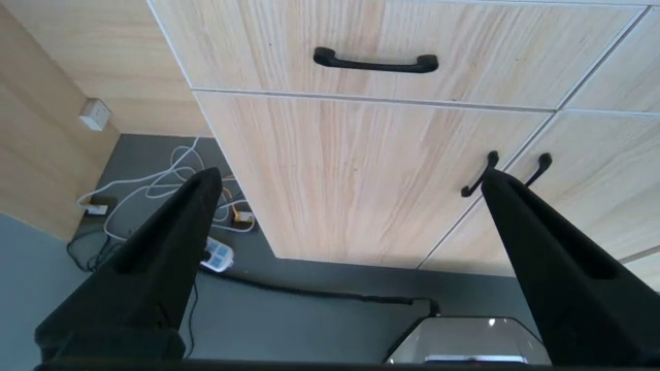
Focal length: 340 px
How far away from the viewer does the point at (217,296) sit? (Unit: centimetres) Approx. 102.9 cm.
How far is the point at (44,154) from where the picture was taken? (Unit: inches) Approx. 38.9 in.
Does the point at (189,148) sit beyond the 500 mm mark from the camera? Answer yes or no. Yes.
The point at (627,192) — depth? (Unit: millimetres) Approx. 556 mm.
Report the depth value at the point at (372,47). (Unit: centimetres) Approx. 34.2 cm.
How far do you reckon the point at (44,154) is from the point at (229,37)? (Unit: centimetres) Approx. 97.4 cm.
